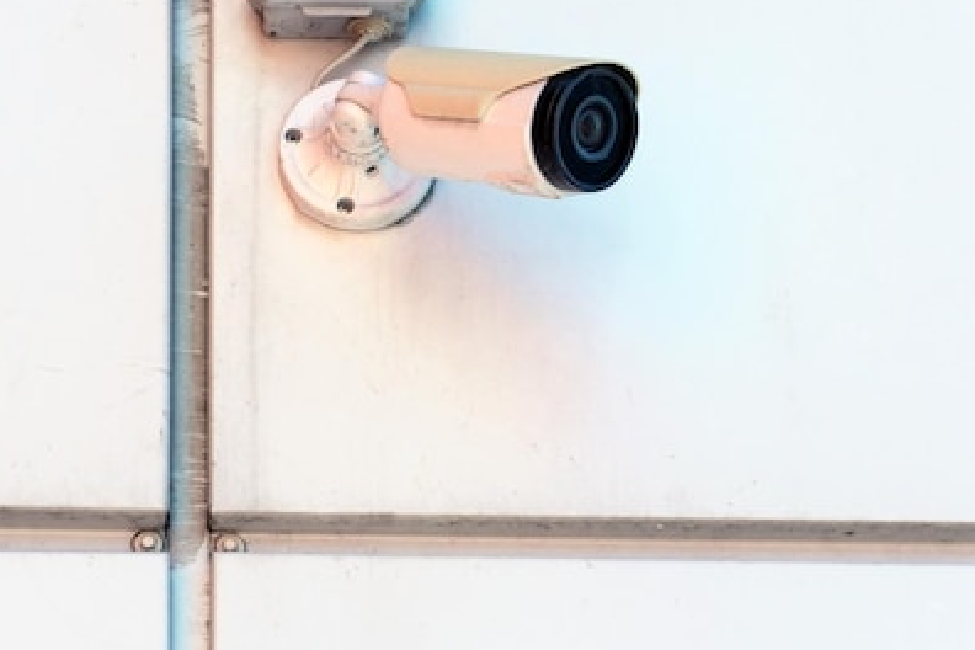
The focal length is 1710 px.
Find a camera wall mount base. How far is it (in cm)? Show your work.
Pixel: (345, 158)
Edges: (311, 92), (380, 227)
Apparent span = √((380 - 311)² + (227 - 92)²) = 152 px
Real span ≈ 8.1 cm
Depth = focal length × real span / apparent span = 1710 × 8.1 / 152 = 91.1 cm
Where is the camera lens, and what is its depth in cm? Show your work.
Pixel: (587, 126)
Edges: (567, 190), (604, 65)
Apparent span = √((604 - 567)² + (190 - 65)²) = 130 px
Real span ≈ 6.2 cm
Depth = focal length × real span / apparent span = 1710 × 6.2 / 130 = 81.6 cm
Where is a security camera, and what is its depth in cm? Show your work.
Pixel: (456, 131)
Edges: (281, 156), (633, 107)
Apparent span = √((633 - 281)² + (156 - 107)²) = 355 px
Real span ≈ 17.0 cm
Depth = focal length × real span / apparent span = 1710 × 17.0 / 355 = 81.9 cm
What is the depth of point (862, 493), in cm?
92.4
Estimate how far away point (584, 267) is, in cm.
93.5
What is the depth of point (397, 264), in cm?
92.8
